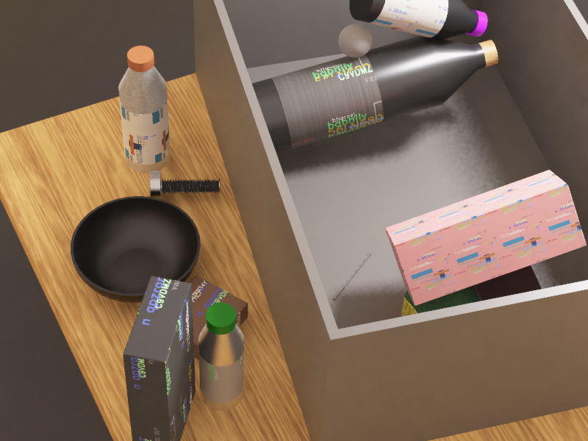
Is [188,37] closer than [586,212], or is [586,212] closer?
[586,212]

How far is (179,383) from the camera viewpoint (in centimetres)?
128.3

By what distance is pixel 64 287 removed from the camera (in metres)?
1.474

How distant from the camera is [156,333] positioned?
120.7cm

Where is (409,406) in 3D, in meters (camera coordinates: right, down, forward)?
(0.115, 0.184, 1.297)

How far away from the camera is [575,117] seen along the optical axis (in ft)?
4.979

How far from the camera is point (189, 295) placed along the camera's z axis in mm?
1247

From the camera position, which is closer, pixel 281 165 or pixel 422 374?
pixel 422 374

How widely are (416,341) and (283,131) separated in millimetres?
405

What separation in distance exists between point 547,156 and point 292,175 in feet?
1.040

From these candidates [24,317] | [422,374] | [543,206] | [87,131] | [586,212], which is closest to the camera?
[422,374]

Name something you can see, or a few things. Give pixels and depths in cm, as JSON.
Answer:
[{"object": "ball", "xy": [355, 40], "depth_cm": 152.4}, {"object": "bottle", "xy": [221, 359], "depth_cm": 130.3}]

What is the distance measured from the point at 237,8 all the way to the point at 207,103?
125 millimetres

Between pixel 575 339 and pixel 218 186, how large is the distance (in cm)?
48.0

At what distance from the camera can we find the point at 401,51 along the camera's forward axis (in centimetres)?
154.5

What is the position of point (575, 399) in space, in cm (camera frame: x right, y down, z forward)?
(29.8, 18.9, 137.8)

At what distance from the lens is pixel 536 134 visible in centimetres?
163.8

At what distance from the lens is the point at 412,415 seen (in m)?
1.313
